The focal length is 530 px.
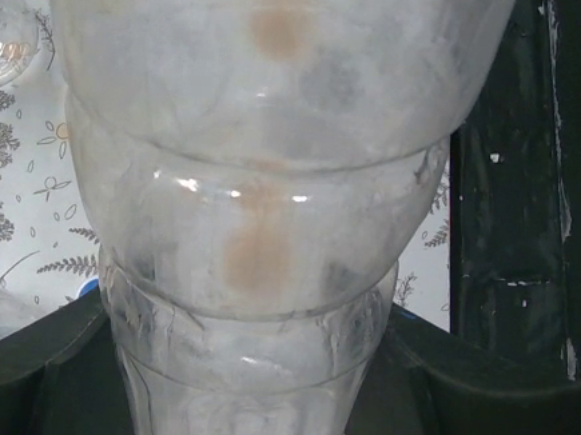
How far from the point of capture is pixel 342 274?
0.069 m

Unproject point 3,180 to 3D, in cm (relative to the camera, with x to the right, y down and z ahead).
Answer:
(-16.2, -2.1, 28.2)

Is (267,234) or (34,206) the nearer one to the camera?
(267,234)

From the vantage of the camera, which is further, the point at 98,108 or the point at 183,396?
the point at 183,396

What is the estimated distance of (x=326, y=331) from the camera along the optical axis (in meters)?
0.076

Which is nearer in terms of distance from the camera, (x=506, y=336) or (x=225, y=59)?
(x=225, y=59)

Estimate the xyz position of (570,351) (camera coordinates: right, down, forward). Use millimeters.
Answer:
(162, 78, 317)

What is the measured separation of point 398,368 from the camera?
0.083 meters

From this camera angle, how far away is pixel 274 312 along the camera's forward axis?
2.74 inches

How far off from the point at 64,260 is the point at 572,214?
0.302 metres

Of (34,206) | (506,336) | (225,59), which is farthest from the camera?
(506,336)

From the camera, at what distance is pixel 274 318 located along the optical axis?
0.070 m

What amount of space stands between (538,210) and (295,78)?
319 mm

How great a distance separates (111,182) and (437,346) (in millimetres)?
59

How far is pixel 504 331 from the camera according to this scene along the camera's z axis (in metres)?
0.316

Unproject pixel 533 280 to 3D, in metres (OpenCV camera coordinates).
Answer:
(0.144, 0.038, 0.324)

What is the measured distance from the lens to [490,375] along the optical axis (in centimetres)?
7.3

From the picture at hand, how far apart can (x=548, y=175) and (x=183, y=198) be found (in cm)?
32.9

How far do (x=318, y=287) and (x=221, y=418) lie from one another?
34 mm

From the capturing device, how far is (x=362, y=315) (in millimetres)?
81

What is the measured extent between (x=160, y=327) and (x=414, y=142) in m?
0.044

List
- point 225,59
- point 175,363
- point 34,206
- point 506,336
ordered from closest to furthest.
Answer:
1. point 225,59
2. point 175,363
3. point 34,206
4. point 506,336

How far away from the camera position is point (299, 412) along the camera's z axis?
0.291 ft
